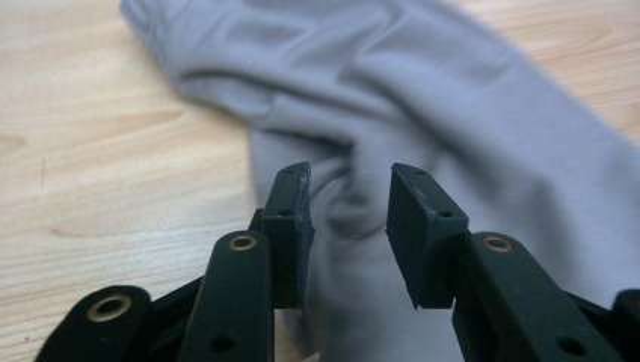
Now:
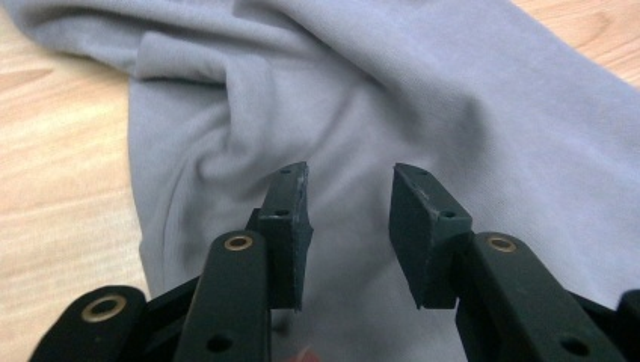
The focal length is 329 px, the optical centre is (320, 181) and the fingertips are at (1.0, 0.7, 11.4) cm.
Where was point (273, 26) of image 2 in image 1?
[374, 97]
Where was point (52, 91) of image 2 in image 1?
[183, 130]
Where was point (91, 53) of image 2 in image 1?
[227, 106]
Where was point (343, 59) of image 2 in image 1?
[426, 127]
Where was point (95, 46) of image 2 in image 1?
[233, 101]
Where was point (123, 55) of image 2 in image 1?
[254, 110]
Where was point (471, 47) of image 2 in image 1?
[530, 125]
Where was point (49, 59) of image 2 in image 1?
[179, 103]
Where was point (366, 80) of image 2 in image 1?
[446, 147]
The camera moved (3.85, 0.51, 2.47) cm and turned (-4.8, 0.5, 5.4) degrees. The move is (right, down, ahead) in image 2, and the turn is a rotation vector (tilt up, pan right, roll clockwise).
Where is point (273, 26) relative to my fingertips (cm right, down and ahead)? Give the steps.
Match in image 1: (374, 97)
Lens distortion: small
With the camera's turn undone = (374, 97) rotated by (4.8, -0.5, -5.4) degrees = (363, 62)
Shift in x = 363 - 273 = 90 px
Pixels from centre = 363 - 320 = 43 px
Depth = (focal length · move right - pixels from centre · move ahead) / shift = (329 · 3.85 - 43 · 2.47) / 90 = (1266.65 - 106.21) / 90 = 1160.44 / 90 = 12.9 cm
Right of the camera = (x - centre x) · depth / focal length = (273 - 320) · 12.9 / 329 = -1.8 cm
Down from the camera = (y - centre y) · depth / focal length = (26 - 181) · 12.9 / 329 = -6.1 cm
Offset = (right, down, depth) - fingertips = (-1.8, -6.1, 12.9) - (1.0, 0.7, 11.4) = (-2.8, -6.8, 1.5) cm
Would the fingertips close on that exact spot? no
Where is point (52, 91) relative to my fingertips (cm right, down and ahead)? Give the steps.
Match in image 1: (183, 130)
Lens distortion: small
With the camera's turn undone = (183, 130) rotated by (4.8, -0.5, -5.4) degrees = (172, 115)
Shift in x = 172 - 52 = 120 px
Pixels from centre = 172 - 320 = -148 px
Depth = (focal length · move right - pixels from centre · move ahead) / shift = (329 · 3.85 - (-148) · 2.47) / 120 = (1266.65 - (-365.56)) / 120 = 1632.21 / 120 = 13.6 cm
Right of the camera = (x - centre x) · depth / focal length = (52 - 320) · 13.6 / 329 = -11.1 cm
Down from the camera = (y - centre y) · depth / focal length = (91 - 181) · 13.6 / 329 = -3.7 cm
Offset = (right, down, depth) - fingertips = (-11.1, -3.7, 13.6) - (1.0, 0.7, 11.4) = (-12.1, -4.4, 2.2) cm
Would the fingertips close on that exact spot? no
